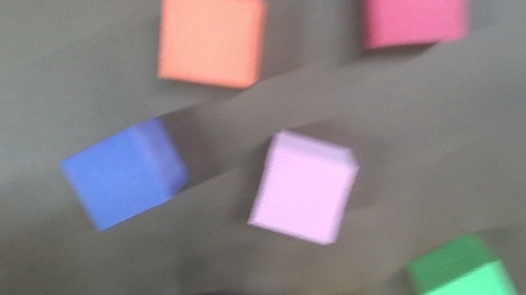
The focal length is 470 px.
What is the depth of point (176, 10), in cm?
31.3
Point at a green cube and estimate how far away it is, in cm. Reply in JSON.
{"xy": [464, 288], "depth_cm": 35.3}
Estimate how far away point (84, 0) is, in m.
0.368
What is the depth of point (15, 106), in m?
0.387
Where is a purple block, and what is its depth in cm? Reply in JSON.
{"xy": [307, 179], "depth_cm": 33.4}
